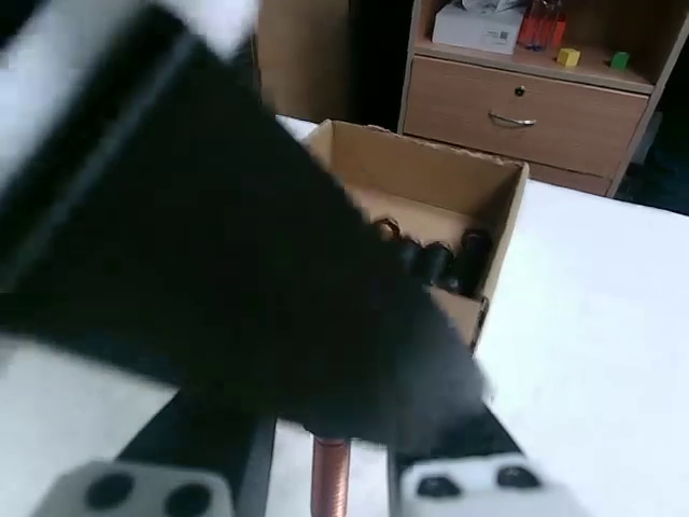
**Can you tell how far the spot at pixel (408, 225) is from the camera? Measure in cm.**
Estimated at 36.0 cm.

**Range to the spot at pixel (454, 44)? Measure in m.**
Maybe 1.048 m.

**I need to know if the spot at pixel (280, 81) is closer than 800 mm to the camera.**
no

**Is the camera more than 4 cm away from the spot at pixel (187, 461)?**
yes

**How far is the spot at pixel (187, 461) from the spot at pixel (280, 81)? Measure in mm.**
Approximately 1194 mm.

